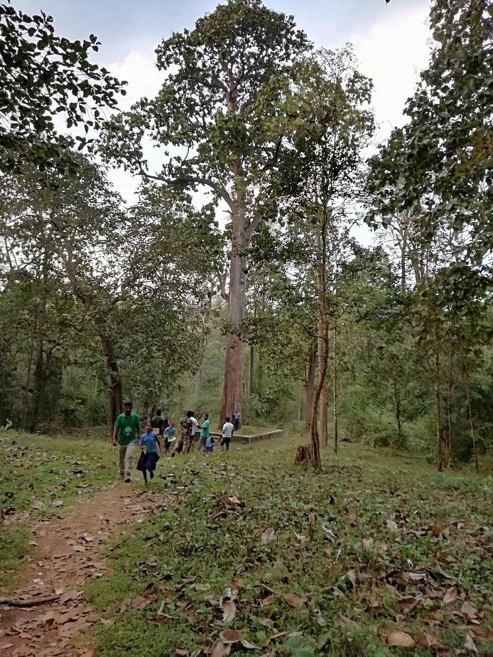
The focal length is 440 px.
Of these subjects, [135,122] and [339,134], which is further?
[135,122]

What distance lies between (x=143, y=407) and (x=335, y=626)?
75.9ft

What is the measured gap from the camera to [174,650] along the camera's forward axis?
3855 mm

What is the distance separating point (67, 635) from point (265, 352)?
43.8 ft

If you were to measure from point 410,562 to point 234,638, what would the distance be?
256 centimetres

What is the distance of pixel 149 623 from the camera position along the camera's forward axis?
435 centimetres

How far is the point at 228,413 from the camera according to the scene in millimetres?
22391

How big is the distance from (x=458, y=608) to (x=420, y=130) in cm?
558

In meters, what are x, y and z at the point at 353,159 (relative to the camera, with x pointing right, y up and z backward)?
(2.84, 4.48, -11.55)

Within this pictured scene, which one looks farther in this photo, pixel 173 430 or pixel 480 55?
pixel 173 430

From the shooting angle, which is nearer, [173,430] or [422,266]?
[422,266]

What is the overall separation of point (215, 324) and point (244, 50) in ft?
44.9

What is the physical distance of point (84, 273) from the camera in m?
17.7

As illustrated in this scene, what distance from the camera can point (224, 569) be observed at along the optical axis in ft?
17.8

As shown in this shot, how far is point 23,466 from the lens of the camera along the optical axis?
11.1m

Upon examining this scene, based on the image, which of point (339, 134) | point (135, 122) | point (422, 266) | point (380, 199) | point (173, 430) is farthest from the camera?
point (135, 122)

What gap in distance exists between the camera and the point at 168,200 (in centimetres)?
1981

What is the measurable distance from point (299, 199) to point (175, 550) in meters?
9.60

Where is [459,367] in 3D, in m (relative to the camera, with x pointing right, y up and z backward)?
(7.95, -1.46, -16.22)

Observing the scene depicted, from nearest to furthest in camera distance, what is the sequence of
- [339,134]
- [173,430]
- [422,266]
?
[339,134] → [422,266] → [173,430]

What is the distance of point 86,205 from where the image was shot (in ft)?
57.9

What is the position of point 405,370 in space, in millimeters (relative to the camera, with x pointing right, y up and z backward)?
(7815, -2065, -21453)

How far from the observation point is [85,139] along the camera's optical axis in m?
5.88
